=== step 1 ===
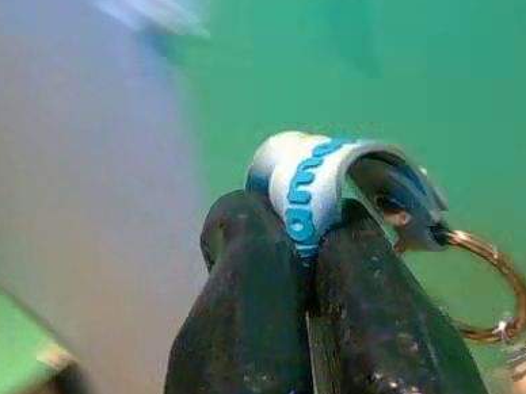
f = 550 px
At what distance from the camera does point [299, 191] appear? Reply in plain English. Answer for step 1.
8.6 centimetres.

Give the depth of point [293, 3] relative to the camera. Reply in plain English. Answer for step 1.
Somewhere near 22.8 centimetres.

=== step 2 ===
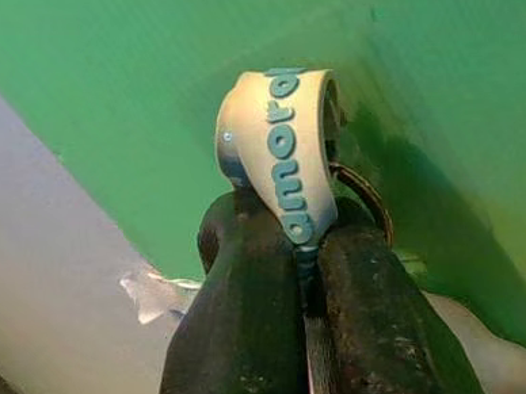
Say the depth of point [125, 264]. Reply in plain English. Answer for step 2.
It's about 22.7 centimetres away.

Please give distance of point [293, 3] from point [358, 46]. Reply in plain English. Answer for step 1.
About 3.6 centimetres, straight-line.

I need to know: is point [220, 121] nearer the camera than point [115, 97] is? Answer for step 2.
yes

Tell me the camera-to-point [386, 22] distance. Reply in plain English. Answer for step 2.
Roughly 7.9 centimetres.

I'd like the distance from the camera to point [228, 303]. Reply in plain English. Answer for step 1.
It's roughly 6.6 centimetres from the lens.

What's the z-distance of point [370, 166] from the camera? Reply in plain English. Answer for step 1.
Approximately 9.7 centimetres.

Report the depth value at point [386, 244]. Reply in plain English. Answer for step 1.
Its depth is about 7.8 centimetres.

